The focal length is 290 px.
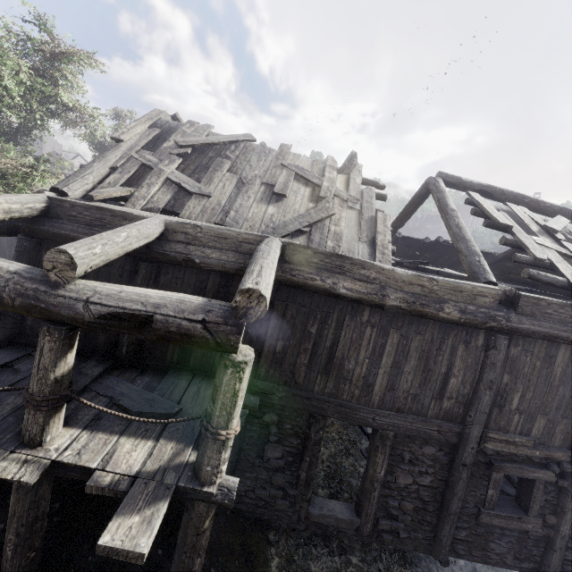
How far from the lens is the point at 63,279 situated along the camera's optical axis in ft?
11.1

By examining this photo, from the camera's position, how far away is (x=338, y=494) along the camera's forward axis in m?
8.09

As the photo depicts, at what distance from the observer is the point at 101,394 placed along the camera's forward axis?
4.81 metres

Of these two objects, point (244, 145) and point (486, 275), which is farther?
point (244, 145)

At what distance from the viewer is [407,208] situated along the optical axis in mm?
11039

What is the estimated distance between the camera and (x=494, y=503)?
615 cm

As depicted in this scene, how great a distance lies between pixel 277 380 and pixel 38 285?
418 cm

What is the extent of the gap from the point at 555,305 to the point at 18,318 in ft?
34.8

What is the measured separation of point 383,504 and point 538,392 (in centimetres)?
399

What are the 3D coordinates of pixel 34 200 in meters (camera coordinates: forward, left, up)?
(5.13, 4.51, 1.53)

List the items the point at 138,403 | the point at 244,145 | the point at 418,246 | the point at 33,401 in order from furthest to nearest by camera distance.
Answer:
1. the point at 418,246
2. the point at 244,145
3. the point at 138,403
4. the point at 33,401

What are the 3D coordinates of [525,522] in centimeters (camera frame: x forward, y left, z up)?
(616, -517, -509)

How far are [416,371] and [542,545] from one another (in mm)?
5026

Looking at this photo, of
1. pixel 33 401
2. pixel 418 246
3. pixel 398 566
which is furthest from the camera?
pixel 418 246

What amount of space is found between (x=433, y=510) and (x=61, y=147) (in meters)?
98.2

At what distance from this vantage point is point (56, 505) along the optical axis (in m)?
5.36

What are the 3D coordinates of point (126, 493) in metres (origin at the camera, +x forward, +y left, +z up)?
(3.47, 1.94, -2.52)

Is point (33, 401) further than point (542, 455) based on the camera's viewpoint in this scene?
No

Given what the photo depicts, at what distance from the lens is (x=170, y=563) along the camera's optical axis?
4898 mm

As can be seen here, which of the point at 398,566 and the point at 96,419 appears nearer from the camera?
the point at 96,419

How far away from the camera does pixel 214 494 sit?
3641mm

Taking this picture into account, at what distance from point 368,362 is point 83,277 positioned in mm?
5945

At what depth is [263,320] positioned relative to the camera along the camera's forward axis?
5562 mm
